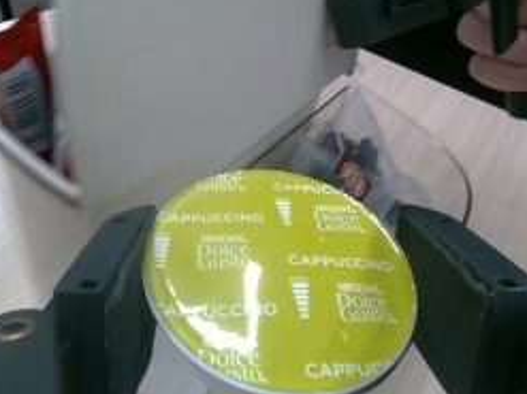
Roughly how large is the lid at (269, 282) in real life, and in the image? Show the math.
True span ~ 4.8 cm
Edges: (146, 251), (415, 319)
Span in pixels = sqrt((415 - 146)**2 + (319 - 251)**2) = 277 px
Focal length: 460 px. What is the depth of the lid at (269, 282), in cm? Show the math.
Depth = focal length * true span / span in pixels = 460 * 4.8 / 277 = 8.0 cm
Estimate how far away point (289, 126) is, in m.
0.205
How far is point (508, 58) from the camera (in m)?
0.218
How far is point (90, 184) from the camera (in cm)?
11.1
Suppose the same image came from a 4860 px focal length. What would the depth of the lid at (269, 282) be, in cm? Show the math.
Depth = focal length * true span / span in pixels = 4860 * 4.8 / 277 = 84.2 cm
